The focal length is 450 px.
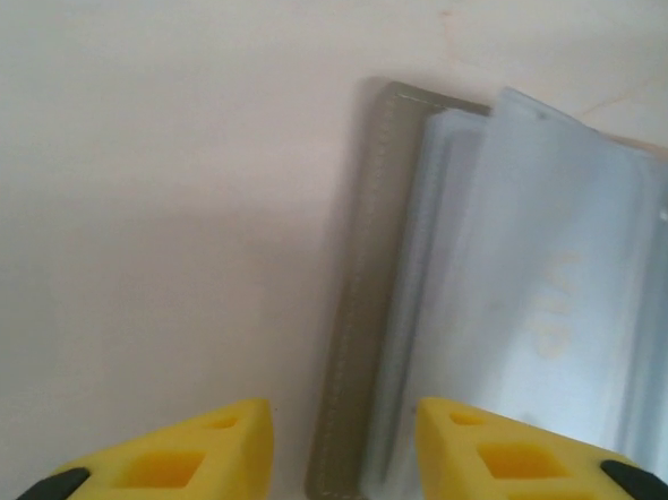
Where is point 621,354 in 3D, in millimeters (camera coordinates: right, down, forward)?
(74, 27, 112)

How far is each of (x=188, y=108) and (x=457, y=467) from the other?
99mm

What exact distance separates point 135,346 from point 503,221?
0.310ft

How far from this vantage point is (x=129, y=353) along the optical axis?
10.9cm

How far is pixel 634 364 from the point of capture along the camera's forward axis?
0.113 meters

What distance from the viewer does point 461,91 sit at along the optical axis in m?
0.117

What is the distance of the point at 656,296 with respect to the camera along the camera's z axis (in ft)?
0.374

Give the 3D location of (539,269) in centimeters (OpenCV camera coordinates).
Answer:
(5.0, 0.5, 10.8)

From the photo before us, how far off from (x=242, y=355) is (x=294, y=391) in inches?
0.62

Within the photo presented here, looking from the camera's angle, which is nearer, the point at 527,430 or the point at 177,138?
the point at 527,430

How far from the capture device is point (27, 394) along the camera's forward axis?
0.107 metres

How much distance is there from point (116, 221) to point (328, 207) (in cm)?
5.3

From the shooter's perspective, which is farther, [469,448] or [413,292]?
[413,292]

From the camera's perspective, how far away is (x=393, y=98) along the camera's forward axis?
116 millimetres

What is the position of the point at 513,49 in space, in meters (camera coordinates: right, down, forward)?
(0.048, -0.054, 0.118)

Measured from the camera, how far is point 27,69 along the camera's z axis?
0.110m

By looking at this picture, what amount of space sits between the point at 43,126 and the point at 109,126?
0.016 metres

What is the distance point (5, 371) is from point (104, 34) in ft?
0.284

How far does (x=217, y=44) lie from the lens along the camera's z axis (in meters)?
0.113

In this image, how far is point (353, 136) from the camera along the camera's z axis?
0.114 meters

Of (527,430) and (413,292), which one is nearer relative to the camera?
(527,430)
